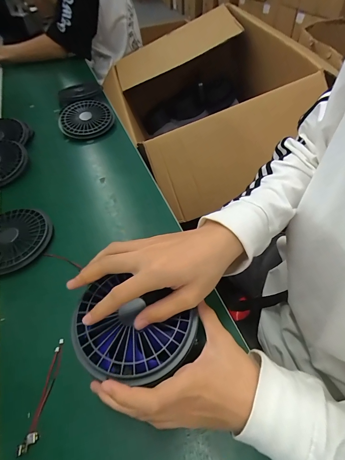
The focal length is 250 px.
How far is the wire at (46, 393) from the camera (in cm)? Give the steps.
Endpoints: (64, 341), (20, 456)
Physical size ≈ 14.6 cm
Size in the image = √((64 - 20)² + (456 - 341)²) = 123 px
Depth = focal length × physical size / size in the image = 250 × 14.6 / 123 = 29.7 cm
